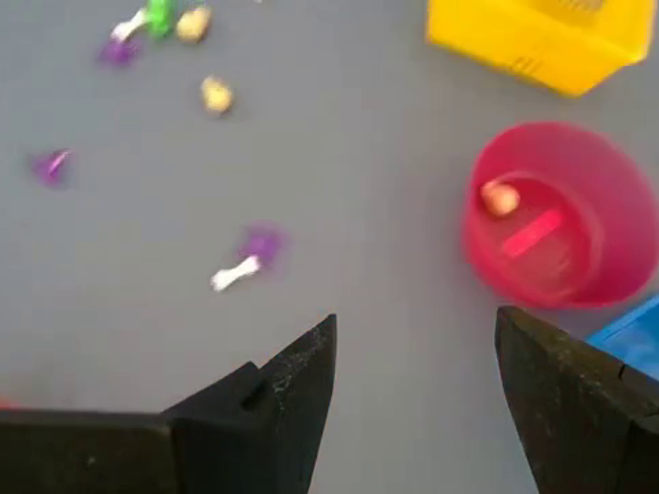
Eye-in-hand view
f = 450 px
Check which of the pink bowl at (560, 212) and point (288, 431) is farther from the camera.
The pink bowl at (560, 212) is the farther one.
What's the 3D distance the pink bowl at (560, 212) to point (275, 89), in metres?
About 0.214 m apart.
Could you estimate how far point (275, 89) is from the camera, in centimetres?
Roughly 31.4 cm from the viewpoint.
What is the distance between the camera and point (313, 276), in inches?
10.6 in or so.
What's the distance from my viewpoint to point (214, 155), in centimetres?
About 29.3 cm.
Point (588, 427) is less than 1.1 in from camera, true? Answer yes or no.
no
